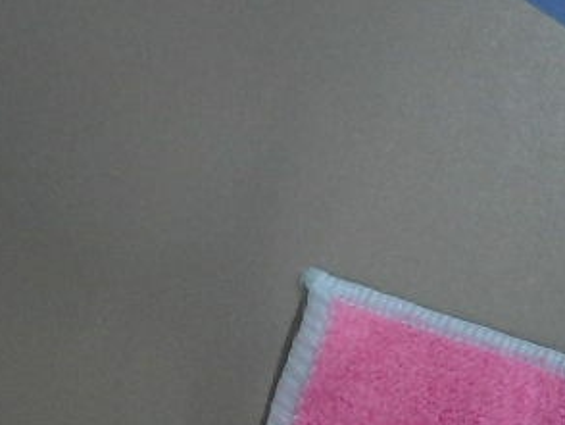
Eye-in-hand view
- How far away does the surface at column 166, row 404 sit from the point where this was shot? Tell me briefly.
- That's 22.0 centimeters.
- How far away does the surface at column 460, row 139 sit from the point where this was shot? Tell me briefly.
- That's 25.2 centimeters.
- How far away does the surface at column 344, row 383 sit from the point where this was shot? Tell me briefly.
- That's 23.0 centimeters.
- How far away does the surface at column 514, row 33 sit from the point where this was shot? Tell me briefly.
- That's 26.3 centimeters.
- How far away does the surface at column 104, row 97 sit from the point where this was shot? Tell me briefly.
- That's 23.1 centimeters.
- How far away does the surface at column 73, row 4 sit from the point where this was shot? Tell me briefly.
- That's 23.3 centimeters.
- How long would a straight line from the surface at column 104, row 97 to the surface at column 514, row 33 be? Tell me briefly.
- roughly 11.9 centimeters
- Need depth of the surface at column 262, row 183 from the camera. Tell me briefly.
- Estimated at 23.6 centimeters.
